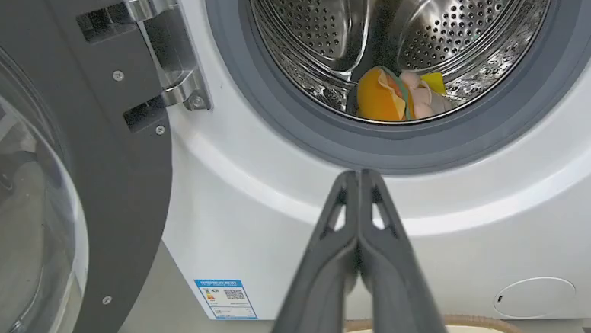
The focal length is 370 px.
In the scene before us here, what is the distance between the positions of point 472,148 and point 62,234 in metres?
0.35

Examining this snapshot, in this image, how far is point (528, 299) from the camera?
48.3 cm

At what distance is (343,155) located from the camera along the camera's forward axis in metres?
0.40

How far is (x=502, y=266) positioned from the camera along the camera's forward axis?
0.45m

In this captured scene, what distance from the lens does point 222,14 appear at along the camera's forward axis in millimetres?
332

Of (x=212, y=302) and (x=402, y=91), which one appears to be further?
(x=212, y=302)

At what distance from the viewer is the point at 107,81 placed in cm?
30.0

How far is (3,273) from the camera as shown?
0.32 meters

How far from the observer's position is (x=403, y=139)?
0.44 m

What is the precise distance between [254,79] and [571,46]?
0.29 metres

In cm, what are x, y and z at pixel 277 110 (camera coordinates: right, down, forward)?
(-1.8, -5.6, 38.3)

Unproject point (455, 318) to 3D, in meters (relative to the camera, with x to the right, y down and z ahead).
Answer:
(0.191, 0.186, 0.426)

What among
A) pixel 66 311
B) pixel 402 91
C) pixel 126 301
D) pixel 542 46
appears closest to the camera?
pixel 66 311

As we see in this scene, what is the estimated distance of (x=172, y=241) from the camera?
51.5 cm

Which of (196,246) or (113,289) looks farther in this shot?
(196,246)

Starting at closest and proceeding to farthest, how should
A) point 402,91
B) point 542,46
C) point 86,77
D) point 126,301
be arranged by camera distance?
1. point 86,77
2. point 542,46
3. point 126,301
4. point 402,91

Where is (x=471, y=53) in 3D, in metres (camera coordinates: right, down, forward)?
(0.333, -0.218, 0.666)

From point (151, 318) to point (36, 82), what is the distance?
21.38 inches

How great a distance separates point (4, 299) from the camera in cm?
32.1

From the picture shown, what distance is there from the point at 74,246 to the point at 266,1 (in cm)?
55.2

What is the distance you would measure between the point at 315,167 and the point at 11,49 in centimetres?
26.7

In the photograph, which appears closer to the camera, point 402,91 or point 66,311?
point 66,311
